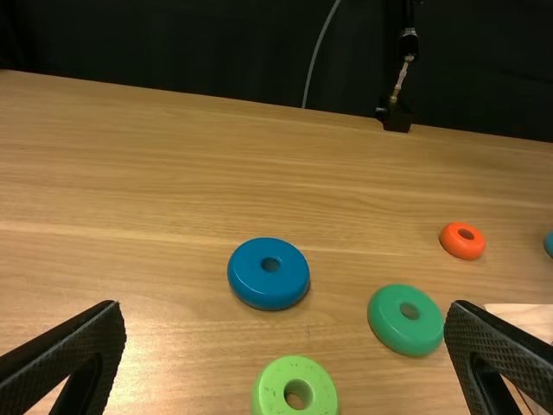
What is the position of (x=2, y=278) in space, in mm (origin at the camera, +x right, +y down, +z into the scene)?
(-202, 53, 244)

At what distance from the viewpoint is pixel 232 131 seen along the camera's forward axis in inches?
19.19

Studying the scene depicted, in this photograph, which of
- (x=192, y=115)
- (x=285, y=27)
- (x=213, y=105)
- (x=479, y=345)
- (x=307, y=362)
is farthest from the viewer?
(x=285, y=27)

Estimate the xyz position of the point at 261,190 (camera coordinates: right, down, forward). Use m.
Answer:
(-0.020, -0.017, 0.384)

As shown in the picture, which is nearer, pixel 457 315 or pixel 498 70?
pixel 457 315

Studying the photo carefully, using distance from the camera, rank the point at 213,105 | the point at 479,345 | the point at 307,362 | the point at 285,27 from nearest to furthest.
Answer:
the point at 479,345
the point at 307,362
the point at 213,105
the point at 285,27

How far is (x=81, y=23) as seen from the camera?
598 millimetres

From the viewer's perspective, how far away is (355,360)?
0.239 meters

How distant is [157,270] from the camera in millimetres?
273

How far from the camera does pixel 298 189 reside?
1.303 feet

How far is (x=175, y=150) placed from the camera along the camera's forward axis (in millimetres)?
424

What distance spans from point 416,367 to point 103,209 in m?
0.299

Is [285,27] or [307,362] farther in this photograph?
[285,27]

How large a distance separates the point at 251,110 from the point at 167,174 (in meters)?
0.230

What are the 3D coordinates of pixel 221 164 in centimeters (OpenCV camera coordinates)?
(-7.0, -5.0, 41.3)

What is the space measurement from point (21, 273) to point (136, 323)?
100 mm

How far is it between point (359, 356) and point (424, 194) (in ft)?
0.868

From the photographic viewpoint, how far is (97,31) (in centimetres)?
60.6

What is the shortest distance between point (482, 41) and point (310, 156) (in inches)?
18.50

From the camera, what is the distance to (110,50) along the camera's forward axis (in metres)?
0.626

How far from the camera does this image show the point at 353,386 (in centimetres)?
22.3

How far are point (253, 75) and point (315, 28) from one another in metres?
0.144

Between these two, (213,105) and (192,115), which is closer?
(192,115)
